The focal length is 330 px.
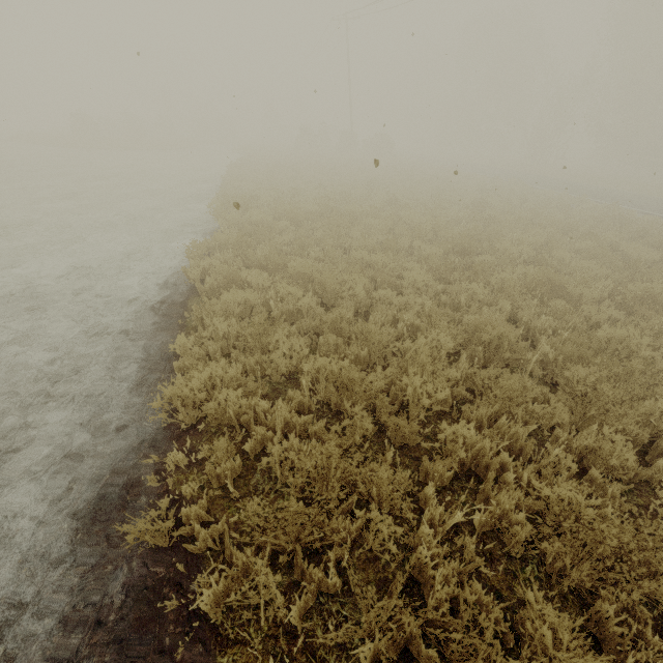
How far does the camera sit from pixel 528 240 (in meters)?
9.77

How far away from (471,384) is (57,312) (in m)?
7.10

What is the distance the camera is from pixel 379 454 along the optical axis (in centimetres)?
356

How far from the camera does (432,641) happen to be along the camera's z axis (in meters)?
2.22

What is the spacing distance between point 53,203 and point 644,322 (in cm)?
1818

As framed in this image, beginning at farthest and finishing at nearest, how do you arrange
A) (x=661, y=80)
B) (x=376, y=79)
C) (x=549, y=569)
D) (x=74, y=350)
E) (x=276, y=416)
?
(x=376, y=79), (x=661, y=80), (x=74, y=350), (x=276, y=416), (x=549, y=569)

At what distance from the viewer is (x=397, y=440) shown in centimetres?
366

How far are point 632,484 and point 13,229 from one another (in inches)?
582

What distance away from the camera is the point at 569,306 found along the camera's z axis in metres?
5.95

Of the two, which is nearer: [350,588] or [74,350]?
[350,588]

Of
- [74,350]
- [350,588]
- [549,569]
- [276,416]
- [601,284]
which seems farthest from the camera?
[601,284]

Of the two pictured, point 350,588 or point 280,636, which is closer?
point 280,636

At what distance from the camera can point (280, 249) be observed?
8562 mm

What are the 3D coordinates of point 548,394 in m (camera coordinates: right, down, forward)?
(2.87, 0.83, 4.39)

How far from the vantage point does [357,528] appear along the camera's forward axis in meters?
2.75

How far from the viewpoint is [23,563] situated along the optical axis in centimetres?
269

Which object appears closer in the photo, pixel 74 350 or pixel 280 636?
pixel 280 636

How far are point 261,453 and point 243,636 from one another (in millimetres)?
1514
